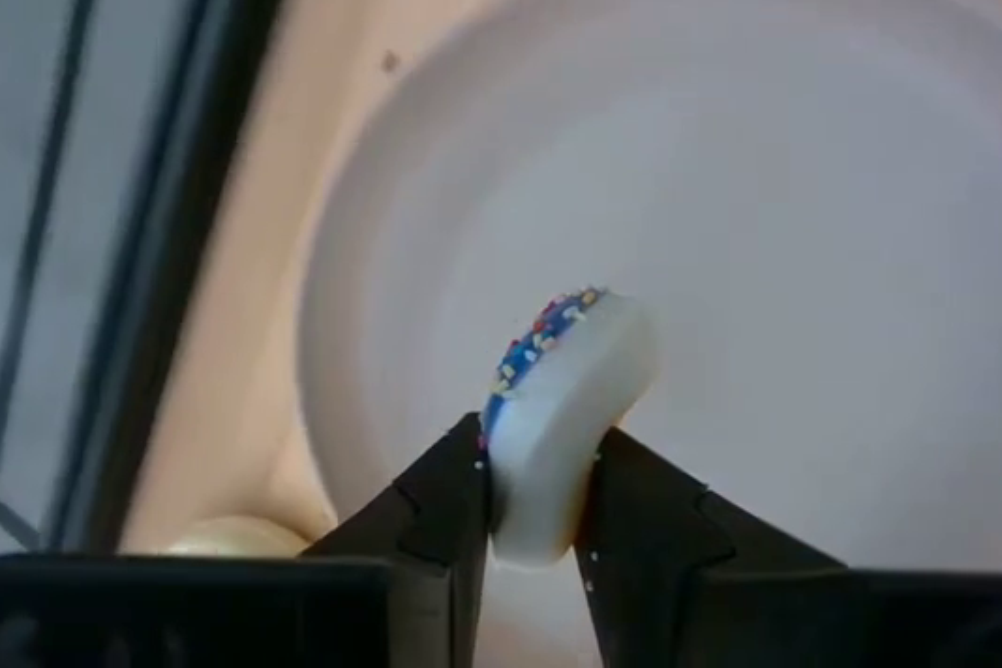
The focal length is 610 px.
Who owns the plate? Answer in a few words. Can't tell from the photo
Estimate the sprinkled donut near column 561, row 415's real width, not how big it looks in the image. 1.7 cm.
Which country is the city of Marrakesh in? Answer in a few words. Morocco
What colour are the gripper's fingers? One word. Black
How much length does the sprinkled donut near column 561, row 415 have? 4.2 cm.
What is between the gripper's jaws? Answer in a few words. A sprinkle-topped toy donut
